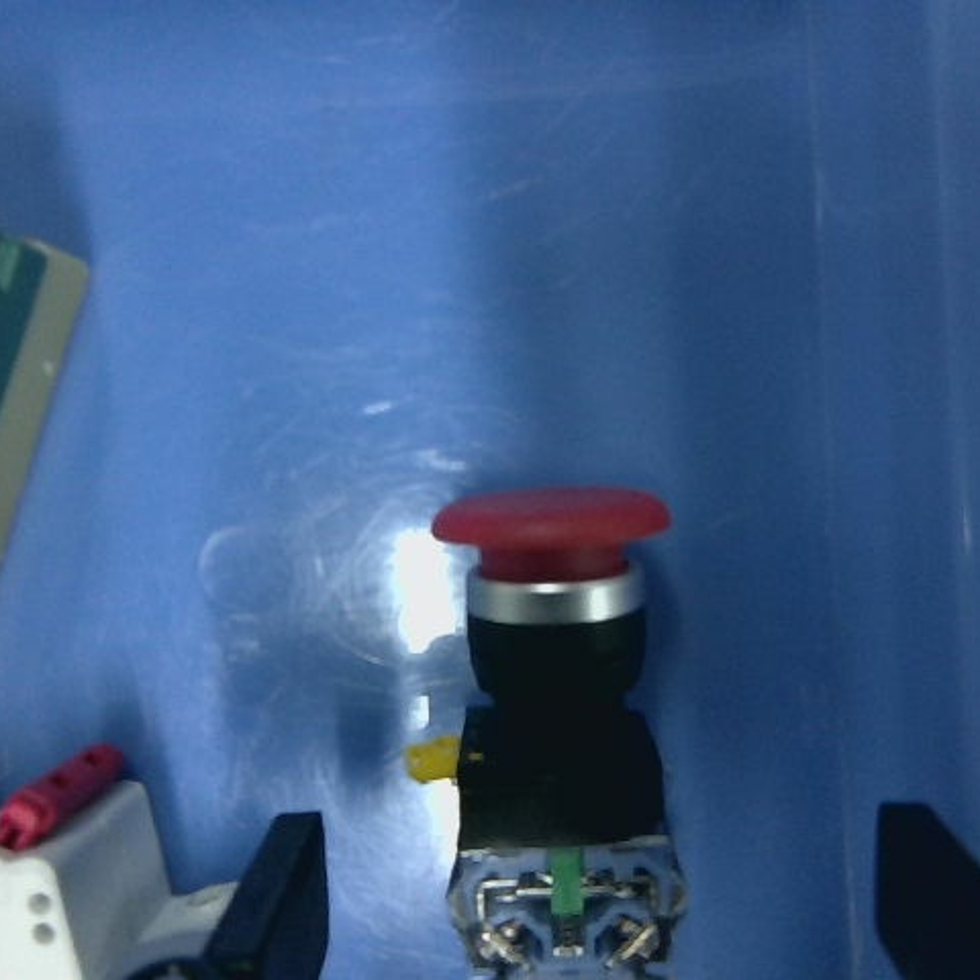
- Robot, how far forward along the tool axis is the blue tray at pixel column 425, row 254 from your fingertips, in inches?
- 0.7 in from the fingertips.
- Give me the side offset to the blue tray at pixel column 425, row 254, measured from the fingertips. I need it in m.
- Maybe 0.029 m to the left.
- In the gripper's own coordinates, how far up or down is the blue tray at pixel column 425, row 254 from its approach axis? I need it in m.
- It's 0.099 m up in the gripper's frame.
